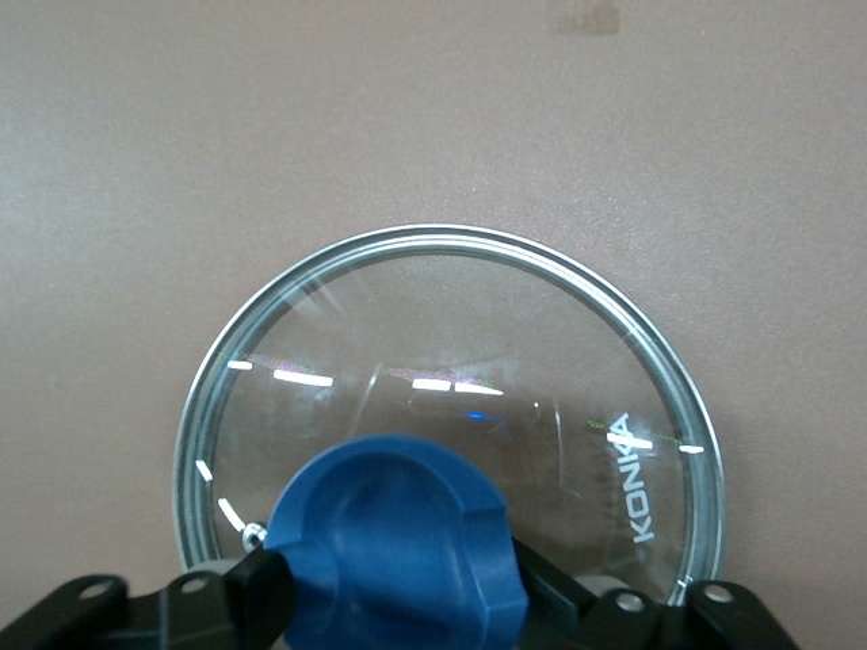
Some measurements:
Fingertips: closer than 3 cm to the blue knob at pixel <390, 545>?
A: Yes
B: No
Answer: B
